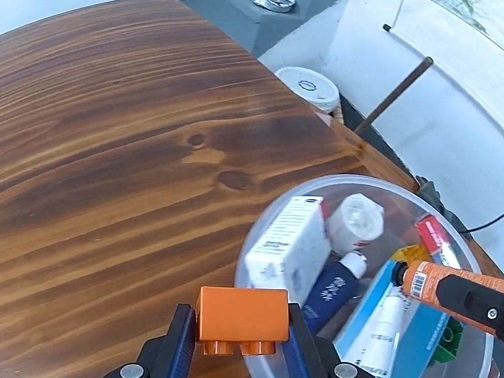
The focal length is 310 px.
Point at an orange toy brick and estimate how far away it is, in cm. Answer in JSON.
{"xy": [252, 319], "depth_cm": 10.1}
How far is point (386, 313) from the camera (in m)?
0.177
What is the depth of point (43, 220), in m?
0.227
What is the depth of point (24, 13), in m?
1.096
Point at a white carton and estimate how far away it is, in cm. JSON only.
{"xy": [288, 257], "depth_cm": 16.8}
